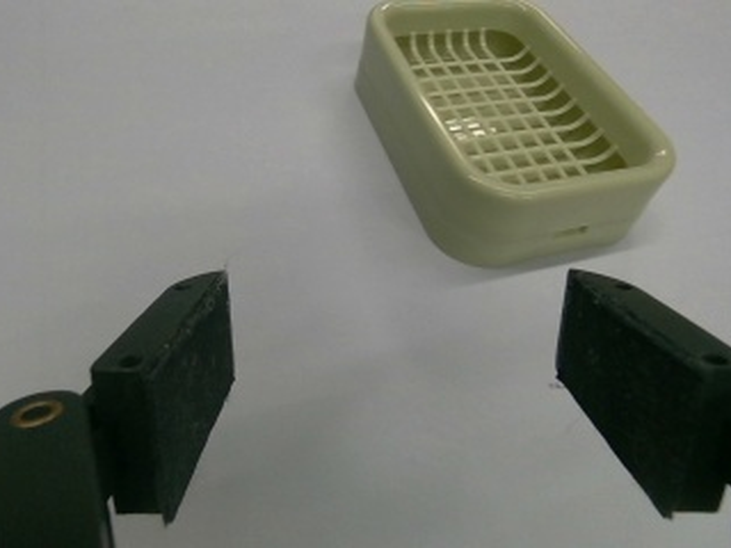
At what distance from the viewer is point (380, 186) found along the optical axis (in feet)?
0.637

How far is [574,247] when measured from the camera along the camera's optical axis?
7.21 inches

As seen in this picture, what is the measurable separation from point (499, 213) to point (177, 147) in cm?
12.6

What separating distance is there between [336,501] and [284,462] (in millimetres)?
17

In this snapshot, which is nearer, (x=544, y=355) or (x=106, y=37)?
(x=544, y=355)

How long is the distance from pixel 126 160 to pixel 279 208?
63 millimetres

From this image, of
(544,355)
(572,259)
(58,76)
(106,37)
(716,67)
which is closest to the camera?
(544,355)

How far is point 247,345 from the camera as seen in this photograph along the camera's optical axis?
14.8 cm

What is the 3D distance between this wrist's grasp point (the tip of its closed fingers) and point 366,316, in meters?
0.047

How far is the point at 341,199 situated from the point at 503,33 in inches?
4.75

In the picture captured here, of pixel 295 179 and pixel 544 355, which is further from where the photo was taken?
pixel 295 179

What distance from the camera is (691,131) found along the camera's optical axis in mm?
240

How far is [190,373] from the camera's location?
7.8 centimetres

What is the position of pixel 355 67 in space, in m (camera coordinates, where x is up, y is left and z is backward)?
(0.100, 0.005, -0.238)

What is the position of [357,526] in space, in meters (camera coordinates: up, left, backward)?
(-0.063, 0.002, -0.124)

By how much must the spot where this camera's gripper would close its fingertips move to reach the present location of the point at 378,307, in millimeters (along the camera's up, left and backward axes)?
(-3, 1, -49)

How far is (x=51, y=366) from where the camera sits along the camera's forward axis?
13.7 cm

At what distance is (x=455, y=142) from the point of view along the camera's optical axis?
0.540 ft

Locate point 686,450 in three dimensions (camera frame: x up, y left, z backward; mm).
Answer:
(-25, -45, -71)

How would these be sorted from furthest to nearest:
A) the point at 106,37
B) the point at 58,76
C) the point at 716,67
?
the point at 716,67 → the point at 106,37 → the point at 58,76

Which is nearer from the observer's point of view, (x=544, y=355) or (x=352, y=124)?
(x=544, y=355)

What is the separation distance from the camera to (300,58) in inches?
9.36

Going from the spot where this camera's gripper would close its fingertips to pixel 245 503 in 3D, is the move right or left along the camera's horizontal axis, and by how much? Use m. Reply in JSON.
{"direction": "left", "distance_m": 0.035}

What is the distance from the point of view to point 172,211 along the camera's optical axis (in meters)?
0.175

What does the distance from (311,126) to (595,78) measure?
115 mm

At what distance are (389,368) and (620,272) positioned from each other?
3.78 inches

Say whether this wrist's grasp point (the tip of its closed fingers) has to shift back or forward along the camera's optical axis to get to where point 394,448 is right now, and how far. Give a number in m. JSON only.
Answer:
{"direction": "forward", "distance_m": 0.023}
